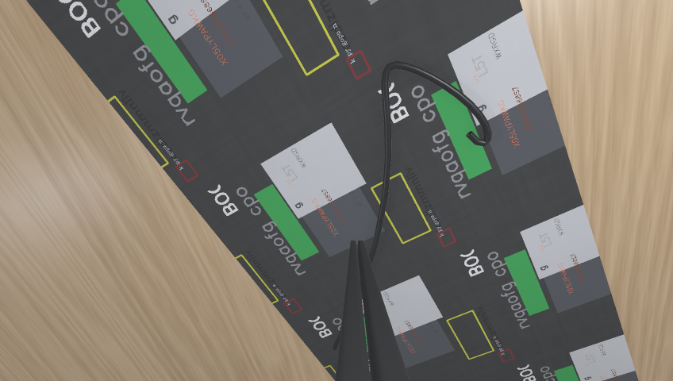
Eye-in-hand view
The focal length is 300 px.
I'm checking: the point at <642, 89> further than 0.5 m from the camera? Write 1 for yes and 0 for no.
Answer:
0
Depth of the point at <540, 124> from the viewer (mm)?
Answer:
215 mm
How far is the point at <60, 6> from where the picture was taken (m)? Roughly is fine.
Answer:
0.20 m
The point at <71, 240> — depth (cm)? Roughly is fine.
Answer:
27 cm
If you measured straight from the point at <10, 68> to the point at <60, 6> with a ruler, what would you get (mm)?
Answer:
64 mm
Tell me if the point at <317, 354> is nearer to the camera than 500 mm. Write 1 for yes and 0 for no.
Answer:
1
